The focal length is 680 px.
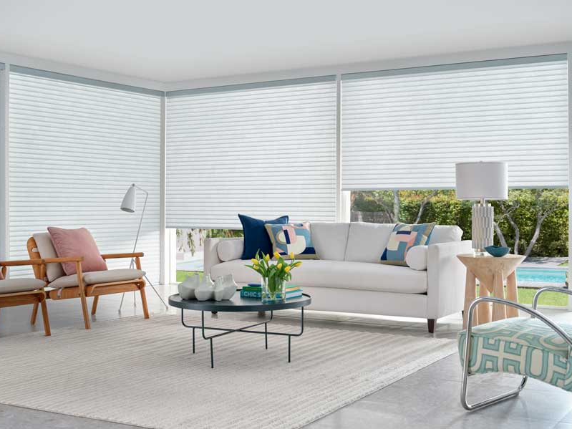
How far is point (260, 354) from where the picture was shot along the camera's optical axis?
464cm

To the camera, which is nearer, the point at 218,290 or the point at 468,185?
the point at 218,290

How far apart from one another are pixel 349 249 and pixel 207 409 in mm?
3417

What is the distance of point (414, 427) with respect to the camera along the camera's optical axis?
3.04m

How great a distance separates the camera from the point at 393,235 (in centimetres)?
623

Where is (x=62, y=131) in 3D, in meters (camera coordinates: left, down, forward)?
(2.59, -0.96, 7.87)

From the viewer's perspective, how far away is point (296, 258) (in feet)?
21.4

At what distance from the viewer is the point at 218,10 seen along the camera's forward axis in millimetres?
5707

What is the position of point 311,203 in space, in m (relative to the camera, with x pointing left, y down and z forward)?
(-0.30, -0.12, 7.94)

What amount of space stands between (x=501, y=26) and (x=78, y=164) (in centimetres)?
489

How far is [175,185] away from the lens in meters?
8.93

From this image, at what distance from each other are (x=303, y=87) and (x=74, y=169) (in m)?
2.86

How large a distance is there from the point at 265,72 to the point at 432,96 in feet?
6.71

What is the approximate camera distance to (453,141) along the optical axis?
723 cm

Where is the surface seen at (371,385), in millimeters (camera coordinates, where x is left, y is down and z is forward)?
(-478, 953, 3800)

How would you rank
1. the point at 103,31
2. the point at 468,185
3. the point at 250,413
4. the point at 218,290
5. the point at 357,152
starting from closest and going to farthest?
the point at 250,413
the point at 218,290
the point at 468,185
the point at 103,31
the point at 357,152

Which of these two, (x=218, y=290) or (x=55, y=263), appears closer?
(x=218, y=290)

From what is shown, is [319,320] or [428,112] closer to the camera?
[319,320]

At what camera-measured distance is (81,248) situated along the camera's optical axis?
603 centimetres

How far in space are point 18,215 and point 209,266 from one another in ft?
7.67

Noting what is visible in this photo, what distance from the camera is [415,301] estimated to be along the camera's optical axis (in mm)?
5507

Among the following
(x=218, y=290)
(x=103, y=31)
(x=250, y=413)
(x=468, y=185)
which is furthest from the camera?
(x=103, y=31)

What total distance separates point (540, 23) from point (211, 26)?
2.92 m
